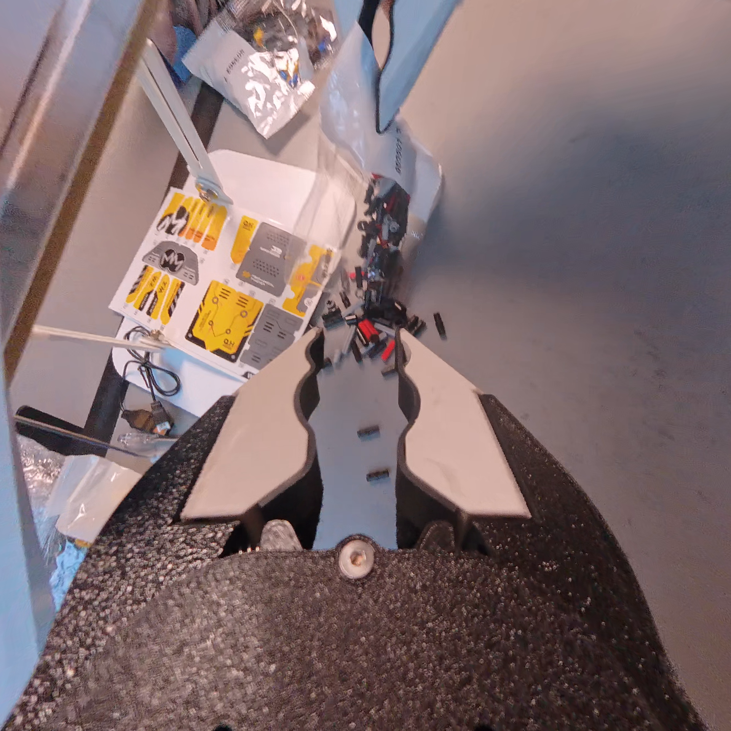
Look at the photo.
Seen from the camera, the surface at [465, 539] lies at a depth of 0.065 m.
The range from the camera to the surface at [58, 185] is 0.095 m.
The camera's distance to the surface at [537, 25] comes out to 0.239 m.
